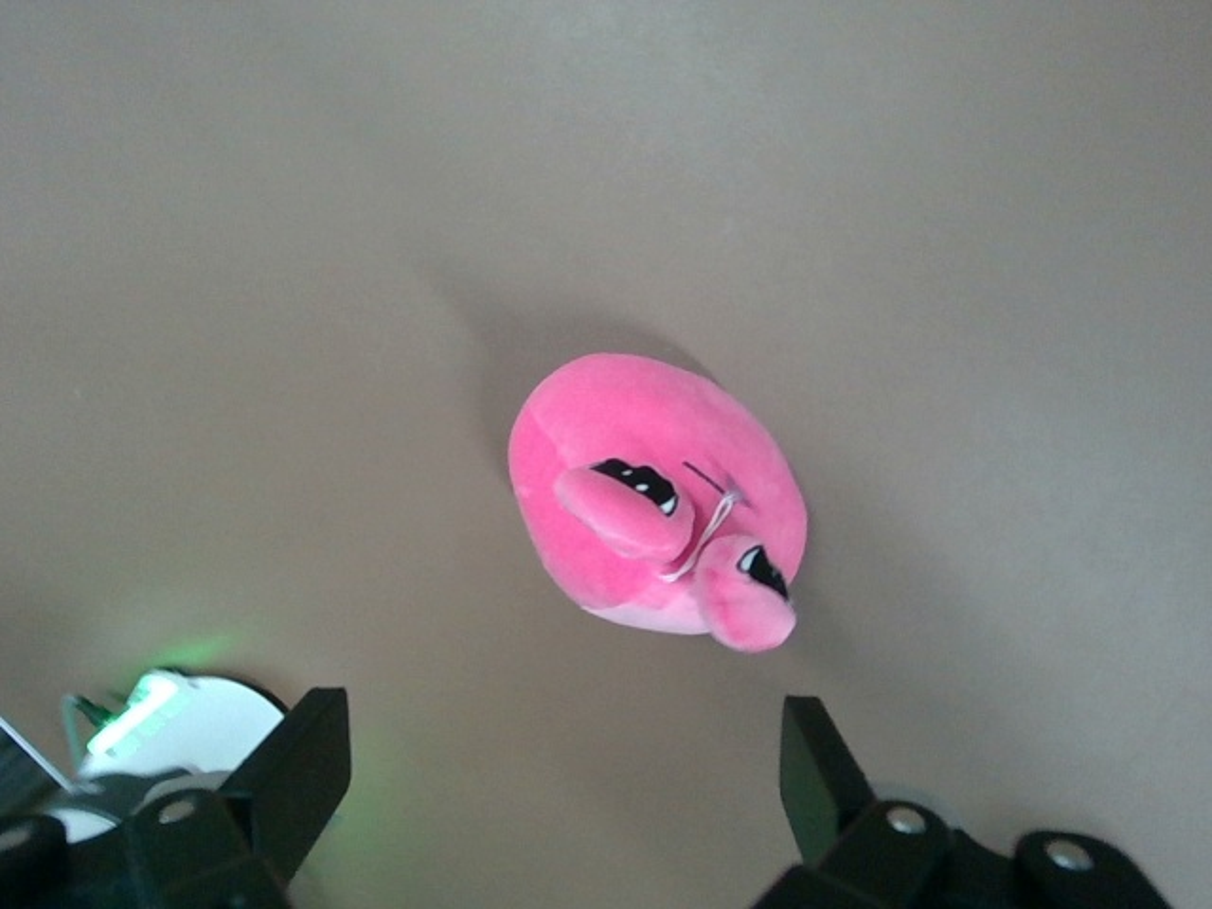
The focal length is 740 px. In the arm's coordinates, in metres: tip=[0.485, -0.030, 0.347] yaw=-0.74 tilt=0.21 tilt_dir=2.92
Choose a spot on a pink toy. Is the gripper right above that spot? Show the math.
Pink toy: at (658, 497)
Where the gripper would land: (651, 543)
Gap right in the image ≈ 0.000 m
Gap up in the image ≈ 0.015 m
Image right, in the arm's axes = (cos(yaw), sin(yaw)) = (cos(-0.74), sin(-0.74)) = (0.738, -0.674)
Image up, in the arm's axes = (-sin(yaw), cos(yaw)) = (0.674, 0.738)
Move = gap right × image right + gap up × image up = 0.000 × (0.738, -0.674) + 0.015 × (0.674, 0.738) = (0.010, 0.011) m
New position = tip + move = (0.485, -0.030) + (0.010, 0.011) = (0.495, -0.019) m
Distance to move = √(0.010² + 0.011²) = 0.015 m
Lined up (within 0.02 m)? 0.015 < 0.02, so yes
